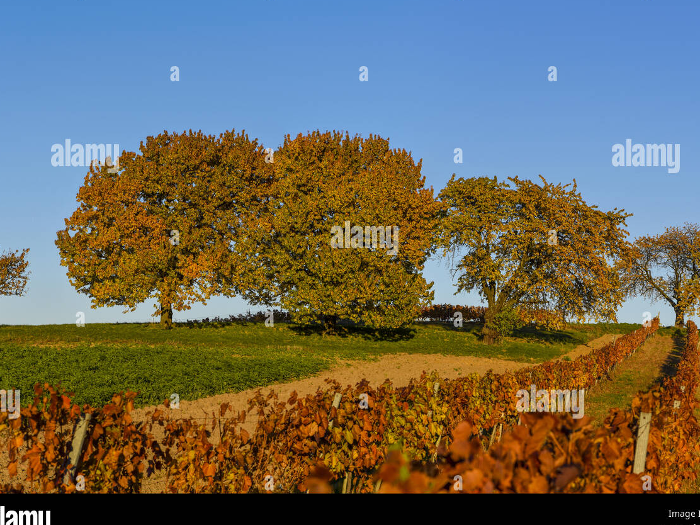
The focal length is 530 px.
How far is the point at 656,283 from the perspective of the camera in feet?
196

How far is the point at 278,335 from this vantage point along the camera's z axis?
34721 millimetres

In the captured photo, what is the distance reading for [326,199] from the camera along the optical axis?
3372 cm

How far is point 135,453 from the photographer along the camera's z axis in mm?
6371

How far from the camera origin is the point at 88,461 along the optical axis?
20.3ft

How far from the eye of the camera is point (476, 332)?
4143 centimetres

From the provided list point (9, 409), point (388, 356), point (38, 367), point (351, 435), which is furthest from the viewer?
point (388, 356)

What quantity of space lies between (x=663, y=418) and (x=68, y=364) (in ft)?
63.9

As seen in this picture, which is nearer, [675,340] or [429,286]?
[429,286]

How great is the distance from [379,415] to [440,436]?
2262 millimetres

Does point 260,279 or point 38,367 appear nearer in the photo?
point 38,367

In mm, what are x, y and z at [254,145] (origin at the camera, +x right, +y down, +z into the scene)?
(-7522, -9225, 42007)

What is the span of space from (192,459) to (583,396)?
1468 centimetres

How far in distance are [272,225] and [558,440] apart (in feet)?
109

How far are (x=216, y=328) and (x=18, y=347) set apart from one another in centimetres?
1511

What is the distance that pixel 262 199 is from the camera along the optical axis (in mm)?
39525

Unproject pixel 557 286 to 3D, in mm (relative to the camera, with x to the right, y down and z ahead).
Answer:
(13222, 1543, 33258)

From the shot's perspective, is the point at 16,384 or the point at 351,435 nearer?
the point at 351,435

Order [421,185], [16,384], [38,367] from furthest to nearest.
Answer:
[421,185], [38,367], [16,384]

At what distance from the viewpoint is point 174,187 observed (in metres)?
37.3

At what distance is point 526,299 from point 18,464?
103 feet

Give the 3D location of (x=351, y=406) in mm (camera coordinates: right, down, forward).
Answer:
(25, 2166, 7926)

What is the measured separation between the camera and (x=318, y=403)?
307 inches
